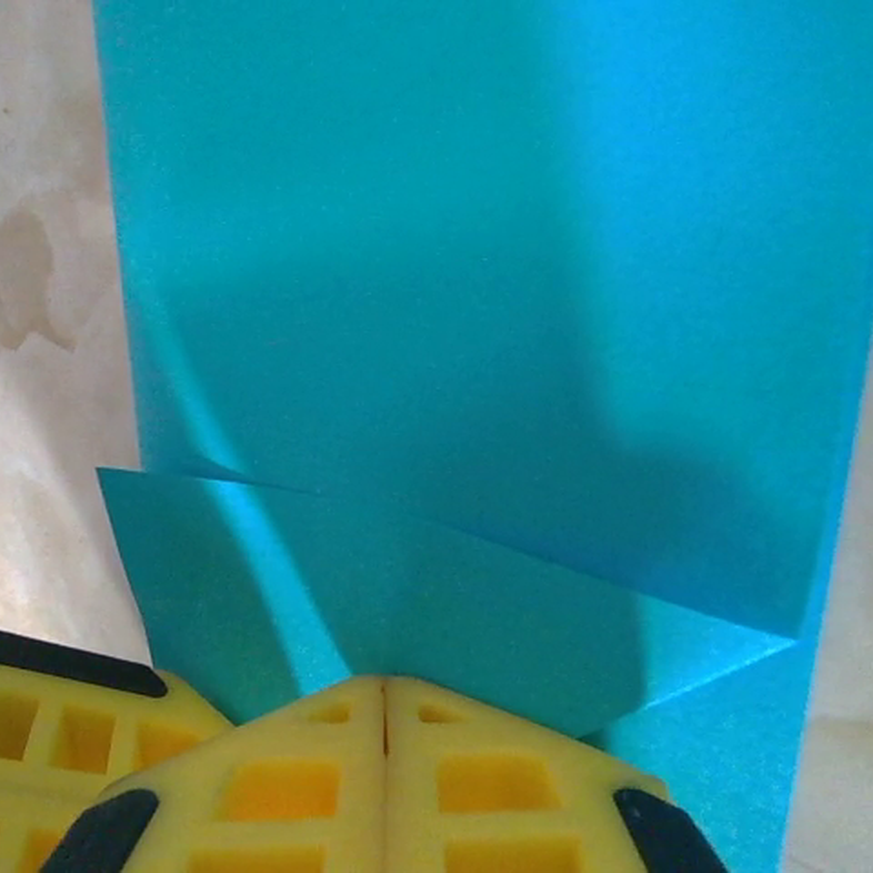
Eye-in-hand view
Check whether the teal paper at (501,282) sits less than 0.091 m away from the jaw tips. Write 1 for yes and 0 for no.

1

